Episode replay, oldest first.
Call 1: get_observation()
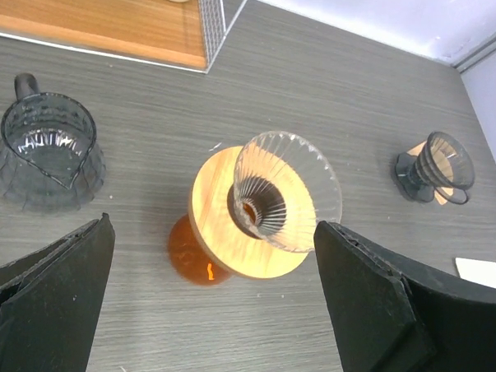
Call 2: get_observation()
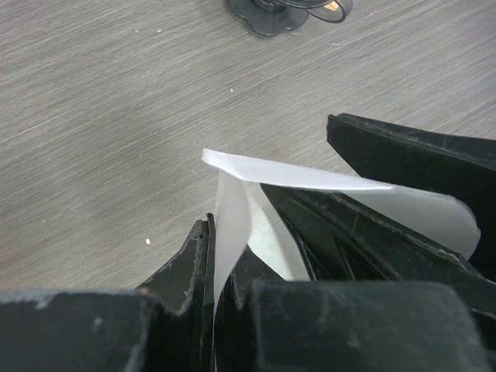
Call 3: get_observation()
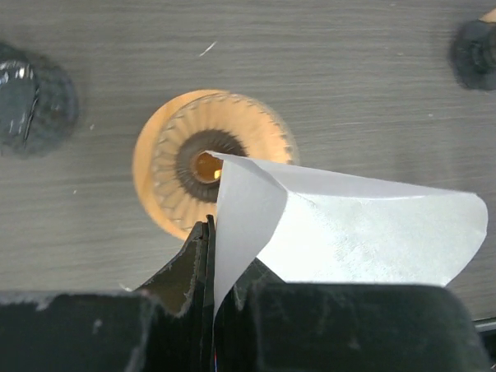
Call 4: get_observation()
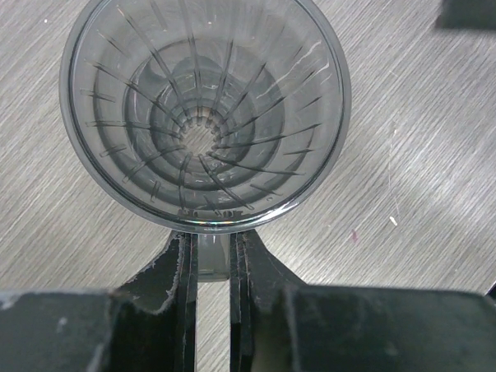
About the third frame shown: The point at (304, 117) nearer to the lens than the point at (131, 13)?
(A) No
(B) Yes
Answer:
A
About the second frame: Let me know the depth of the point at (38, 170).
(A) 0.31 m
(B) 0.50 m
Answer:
A
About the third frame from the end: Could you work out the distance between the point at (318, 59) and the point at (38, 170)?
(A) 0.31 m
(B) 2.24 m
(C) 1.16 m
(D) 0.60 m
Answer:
A
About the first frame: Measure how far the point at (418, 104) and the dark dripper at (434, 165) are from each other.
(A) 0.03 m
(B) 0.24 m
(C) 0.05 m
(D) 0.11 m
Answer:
B
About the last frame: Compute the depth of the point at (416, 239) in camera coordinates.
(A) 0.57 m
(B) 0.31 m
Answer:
B
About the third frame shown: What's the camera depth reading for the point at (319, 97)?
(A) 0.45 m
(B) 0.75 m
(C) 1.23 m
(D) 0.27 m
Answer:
A
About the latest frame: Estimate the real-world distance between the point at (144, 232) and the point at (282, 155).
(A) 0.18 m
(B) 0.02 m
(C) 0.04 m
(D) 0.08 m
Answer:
A
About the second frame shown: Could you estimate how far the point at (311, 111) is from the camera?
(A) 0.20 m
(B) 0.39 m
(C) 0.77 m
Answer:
B
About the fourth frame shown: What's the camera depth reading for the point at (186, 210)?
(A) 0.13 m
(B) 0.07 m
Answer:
A
